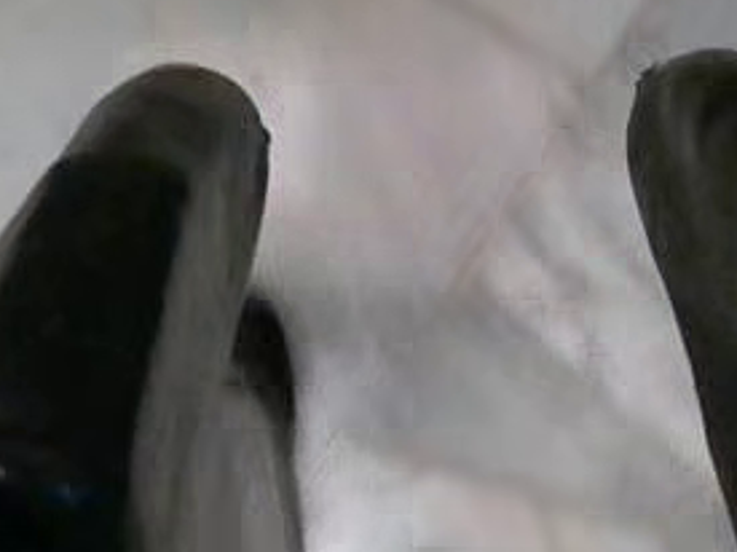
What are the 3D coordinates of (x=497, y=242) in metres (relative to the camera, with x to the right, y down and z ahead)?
(0.078, -0.021, 0.649)

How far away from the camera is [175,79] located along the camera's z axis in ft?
0.302

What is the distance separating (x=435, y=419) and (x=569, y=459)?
0.087 meters

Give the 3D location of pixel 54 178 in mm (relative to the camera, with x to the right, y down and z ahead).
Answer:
(-23, -7, 80)

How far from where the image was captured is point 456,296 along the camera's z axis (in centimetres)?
65.3

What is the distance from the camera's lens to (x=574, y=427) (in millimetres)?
664

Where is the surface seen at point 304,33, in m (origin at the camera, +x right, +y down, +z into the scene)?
(-0.038, -0.144, 0.631)

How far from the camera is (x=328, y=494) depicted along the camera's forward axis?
66.8cm

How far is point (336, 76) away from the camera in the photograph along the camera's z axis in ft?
2.081

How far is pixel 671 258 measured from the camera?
9.0 centimetres

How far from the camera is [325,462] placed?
665mm

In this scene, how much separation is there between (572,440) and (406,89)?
0.237 m

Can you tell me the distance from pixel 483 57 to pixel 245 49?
0.465 ft

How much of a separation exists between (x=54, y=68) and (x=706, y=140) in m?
0.593

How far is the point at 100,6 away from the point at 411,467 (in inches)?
13.07

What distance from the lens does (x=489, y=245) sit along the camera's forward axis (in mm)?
650

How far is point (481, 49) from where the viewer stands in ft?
2.084

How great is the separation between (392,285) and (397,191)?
0.057 m
